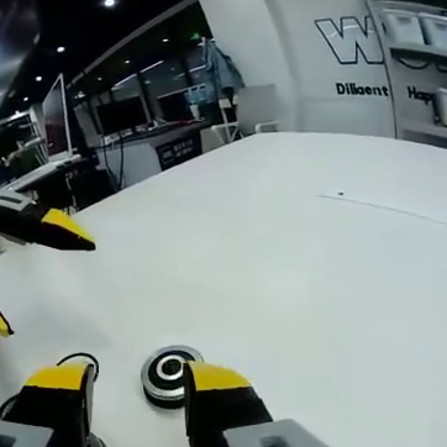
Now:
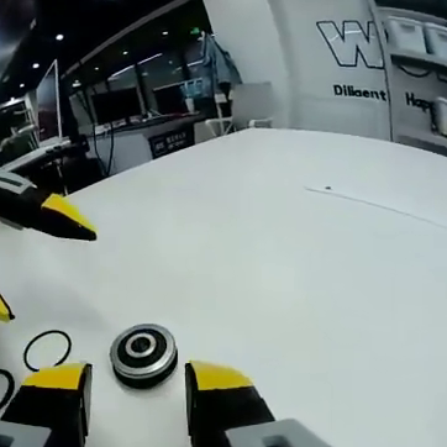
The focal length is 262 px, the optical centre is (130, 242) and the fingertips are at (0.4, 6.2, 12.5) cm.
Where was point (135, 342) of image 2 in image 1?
[165, 365]
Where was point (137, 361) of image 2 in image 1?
[169, 383]
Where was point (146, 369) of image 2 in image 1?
[178, 391]
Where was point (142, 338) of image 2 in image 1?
[172, 360]
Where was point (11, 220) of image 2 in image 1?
[15, 236]
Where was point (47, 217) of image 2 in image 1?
[48, 232]
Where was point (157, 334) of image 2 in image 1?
[186, 355]
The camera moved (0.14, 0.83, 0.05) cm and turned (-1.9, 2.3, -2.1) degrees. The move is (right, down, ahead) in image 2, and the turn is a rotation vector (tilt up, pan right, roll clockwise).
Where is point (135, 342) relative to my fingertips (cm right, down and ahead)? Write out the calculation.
In image 1: (165, 365)
Lens distortion: too large to triangulate
Depth by eye ≈ 15.7 cm
Right of the camera ≈ 0.3 cm
Down from the camera ≈ 6.3 cm
Offset = (right, down, depth) - fingertips = (0.3, 6.3, 15.7) - (0.4, 6.2, 12.5) = (-0.1, 0.1, 3.2) cm
Between the fingers? no
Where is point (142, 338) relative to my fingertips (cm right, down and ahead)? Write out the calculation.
In image 1: (172, 360)
Lens distortion: too large to triangulate
Depth by eye ≈ 15.9 cm
Right of the camera ≈ 0.8 cm
Down from the camera ≈ 6.2 cm
Offset = (right, down, depth) - fingertips = (0.8, 6.2, 15.9) - (0.4, 6.2, 12.5) = (0.4, 0.0, 3.4) cm
Between the fingers? no
